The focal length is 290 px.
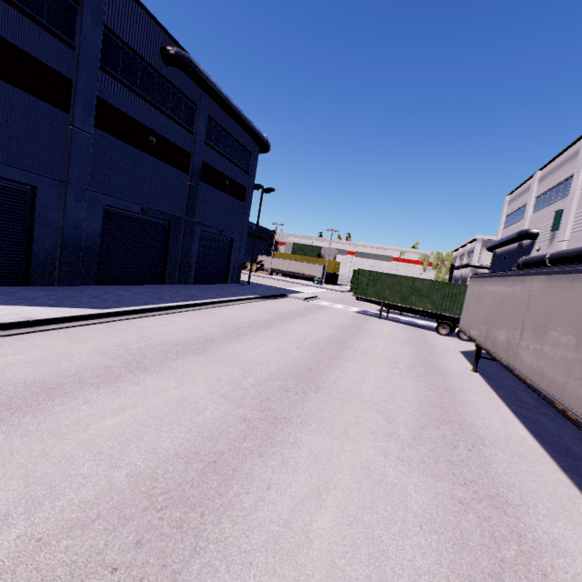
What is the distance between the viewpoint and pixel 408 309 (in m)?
21.5

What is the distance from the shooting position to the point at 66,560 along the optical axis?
9.07ft

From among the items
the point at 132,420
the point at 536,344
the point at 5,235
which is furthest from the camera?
the point at 5,235

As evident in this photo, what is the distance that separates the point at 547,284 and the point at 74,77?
19452mm

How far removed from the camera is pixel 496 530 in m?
3.96

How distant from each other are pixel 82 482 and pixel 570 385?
7.95m

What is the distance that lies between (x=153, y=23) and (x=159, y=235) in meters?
11.7

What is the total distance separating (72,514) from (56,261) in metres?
14.3

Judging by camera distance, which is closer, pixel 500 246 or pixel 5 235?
pixel 5 235

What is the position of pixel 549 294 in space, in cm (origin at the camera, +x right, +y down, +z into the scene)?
(595, 7, 669)

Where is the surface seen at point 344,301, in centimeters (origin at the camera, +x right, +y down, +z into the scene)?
(588, 116, 3219)

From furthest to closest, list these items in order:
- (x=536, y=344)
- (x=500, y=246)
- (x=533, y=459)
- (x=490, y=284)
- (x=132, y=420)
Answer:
(x=500, y=246) > (x=490, y=284) > (x=536, y=344) > (x=533, y=459) > (x=132, y=420)

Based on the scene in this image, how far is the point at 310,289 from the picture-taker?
41219 millimetres

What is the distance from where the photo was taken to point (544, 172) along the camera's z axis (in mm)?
25875

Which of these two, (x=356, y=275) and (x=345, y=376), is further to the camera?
(x=356, y=275)

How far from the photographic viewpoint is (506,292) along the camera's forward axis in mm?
9320

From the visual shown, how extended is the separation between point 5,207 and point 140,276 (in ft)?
24.9

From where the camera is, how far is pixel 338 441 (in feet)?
17.8

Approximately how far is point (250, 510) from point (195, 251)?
70.1 feet

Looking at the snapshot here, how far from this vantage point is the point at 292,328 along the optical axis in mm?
14312

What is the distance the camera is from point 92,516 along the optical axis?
3240 millimetres

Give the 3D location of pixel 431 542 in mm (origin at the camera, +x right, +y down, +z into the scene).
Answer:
(1745, 3122, 3613)

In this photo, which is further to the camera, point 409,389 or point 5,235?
point 5,235
